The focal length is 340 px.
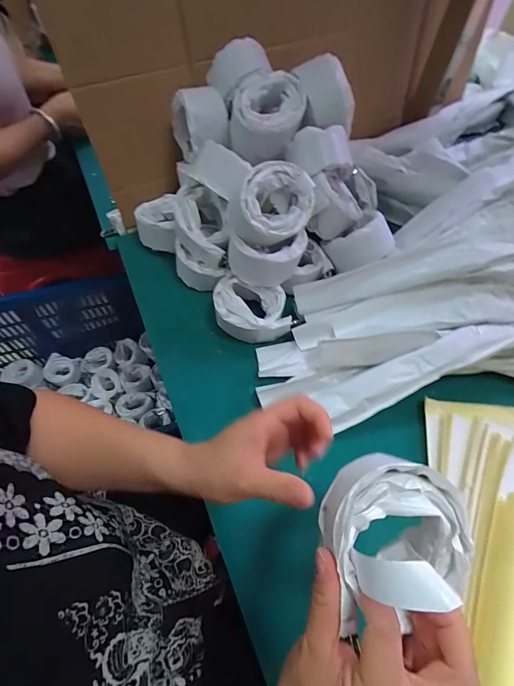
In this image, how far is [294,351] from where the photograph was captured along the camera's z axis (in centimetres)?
45.1

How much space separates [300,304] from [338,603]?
0.33m

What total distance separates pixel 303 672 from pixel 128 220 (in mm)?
638

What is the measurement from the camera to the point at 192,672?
33.7 centimetres

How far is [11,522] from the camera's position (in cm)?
20.1

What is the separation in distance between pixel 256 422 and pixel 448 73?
683 millimetres

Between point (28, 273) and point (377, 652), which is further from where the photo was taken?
point (28, 273)

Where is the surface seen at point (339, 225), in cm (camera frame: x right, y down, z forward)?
(11.7, -16.6, 48.4)

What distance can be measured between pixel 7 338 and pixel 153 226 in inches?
32.42

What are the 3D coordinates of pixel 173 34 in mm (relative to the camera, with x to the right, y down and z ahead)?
(-93, -344, 382)

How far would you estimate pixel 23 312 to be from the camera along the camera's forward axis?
0.98 metres

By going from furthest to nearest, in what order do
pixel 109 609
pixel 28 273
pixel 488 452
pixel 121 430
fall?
pixel 28 273 > pixel 488 452 > pixel 121 430 > pixel 109 609

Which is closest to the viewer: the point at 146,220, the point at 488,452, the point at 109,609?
the point at 109,609

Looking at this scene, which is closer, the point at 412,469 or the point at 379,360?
the point at 412,469

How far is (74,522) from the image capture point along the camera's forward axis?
0.767 ft

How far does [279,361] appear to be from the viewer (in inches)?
17.44

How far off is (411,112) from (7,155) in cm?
80.0

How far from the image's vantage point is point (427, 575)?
172 mm

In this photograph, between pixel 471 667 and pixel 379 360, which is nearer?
pixel 471 667

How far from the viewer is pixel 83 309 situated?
1036 millimetres

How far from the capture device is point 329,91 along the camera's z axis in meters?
0.43

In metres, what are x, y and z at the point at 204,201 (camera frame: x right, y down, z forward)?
(-0.073, -0.200, 0.484)

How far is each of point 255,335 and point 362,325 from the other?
0.458 ft
